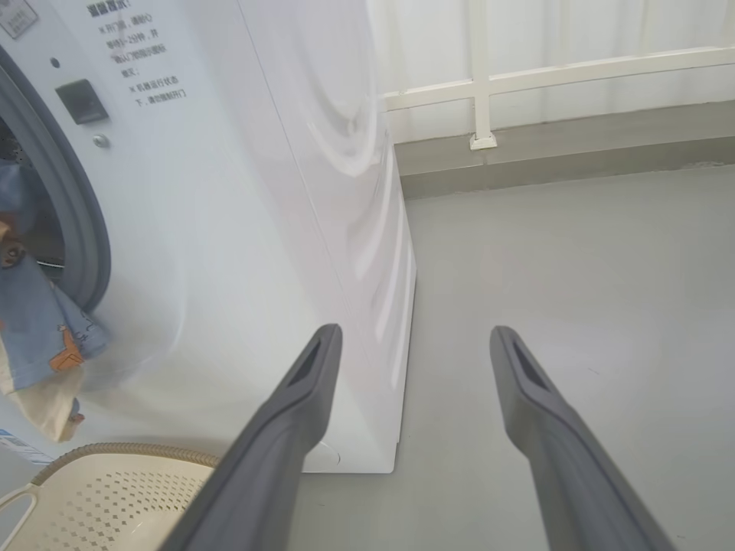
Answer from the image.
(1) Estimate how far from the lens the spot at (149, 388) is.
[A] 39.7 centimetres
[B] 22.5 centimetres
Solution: A
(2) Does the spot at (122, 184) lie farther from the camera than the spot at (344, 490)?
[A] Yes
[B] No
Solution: B
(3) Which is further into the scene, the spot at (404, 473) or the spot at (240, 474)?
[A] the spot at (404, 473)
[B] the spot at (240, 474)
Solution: A
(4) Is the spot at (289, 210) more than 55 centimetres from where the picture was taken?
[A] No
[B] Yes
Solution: A
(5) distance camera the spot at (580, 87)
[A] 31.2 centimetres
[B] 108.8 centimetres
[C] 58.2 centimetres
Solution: B
